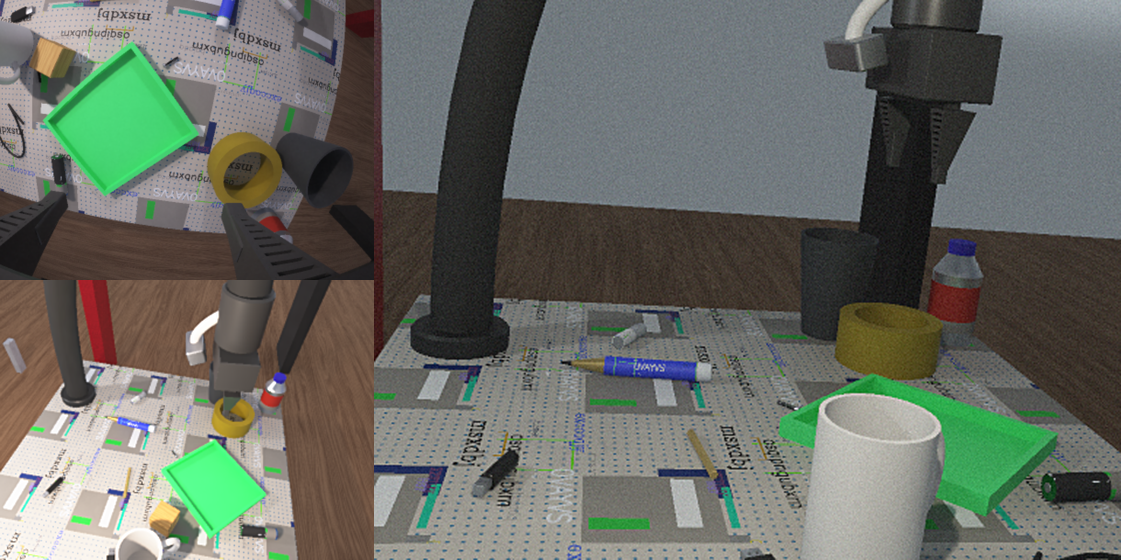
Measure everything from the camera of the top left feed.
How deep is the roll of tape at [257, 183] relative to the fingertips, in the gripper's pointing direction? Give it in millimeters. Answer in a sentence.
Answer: Ignoring sideways offset, the roll of tape at [257, 183] is ahead of the fingertips along the gripper's pointing direction by 195 millimeters.
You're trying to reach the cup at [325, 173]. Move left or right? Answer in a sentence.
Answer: In this image, the cup at [325, 173] sits on the gripper's right.
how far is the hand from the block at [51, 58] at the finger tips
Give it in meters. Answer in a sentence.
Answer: The block at [51, 58] is located 0.238 meters from the end effector's fingertips.
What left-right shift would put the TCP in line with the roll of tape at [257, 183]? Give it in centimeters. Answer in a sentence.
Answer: Measured left/right from the fingertips, the roll of tape at [257, 183] sits 15.2 centimeters right.
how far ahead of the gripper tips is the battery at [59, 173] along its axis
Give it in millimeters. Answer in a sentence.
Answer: The fingertips would draw even with the battery at [59, 173] after a forward move of 193 millimeters.
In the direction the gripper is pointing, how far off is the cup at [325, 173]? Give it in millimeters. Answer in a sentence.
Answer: Along the tool axis, the cup at [325, 173] sits beyond the tool tip by 148 millimeters.
